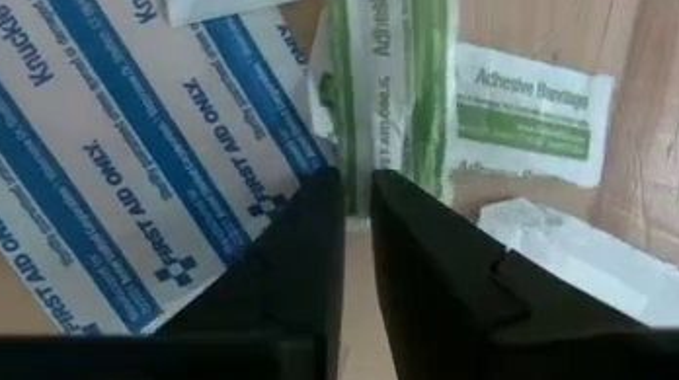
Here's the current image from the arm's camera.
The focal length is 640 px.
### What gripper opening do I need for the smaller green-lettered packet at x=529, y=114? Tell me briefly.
Around 2.1 cm across.

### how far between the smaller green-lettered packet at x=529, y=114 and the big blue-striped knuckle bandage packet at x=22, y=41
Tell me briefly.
Around 8.5 cm, point to point.

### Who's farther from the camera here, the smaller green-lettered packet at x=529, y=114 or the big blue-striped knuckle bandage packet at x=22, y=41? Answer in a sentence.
That's the smaller green-lettered packet.

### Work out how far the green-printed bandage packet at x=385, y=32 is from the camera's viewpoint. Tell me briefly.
About 10.5 cm.

